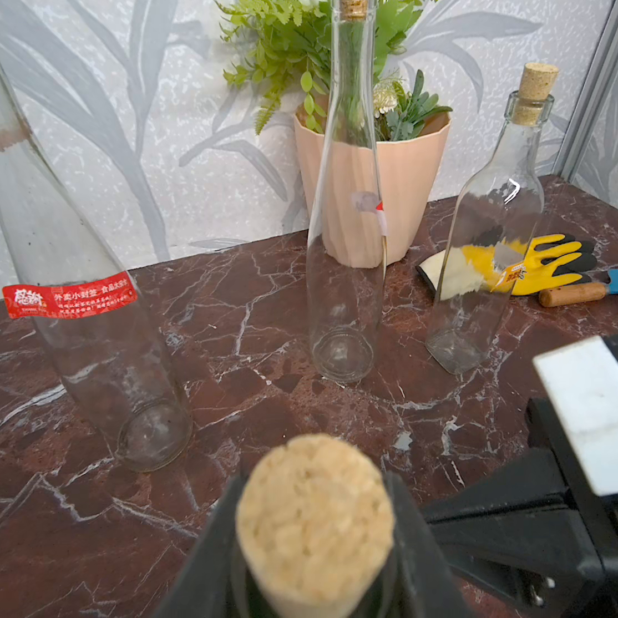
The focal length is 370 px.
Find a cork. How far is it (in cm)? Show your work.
Location: (314, 517)
Opposite edges: (236, 525), (393, 525)
Size in the image = 393 - 236 = 157 px
Physical size ~ 2.8 cm
Depth = focal length * physical size / size in the image = 370 * 2.8 / 157 = 6.6 cm
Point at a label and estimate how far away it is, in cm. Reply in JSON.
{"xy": [66, 302], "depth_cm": 22.4}
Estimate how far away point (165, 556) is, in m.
0.29
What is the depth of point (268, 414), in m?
0.38
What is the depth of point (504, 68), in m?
0.64
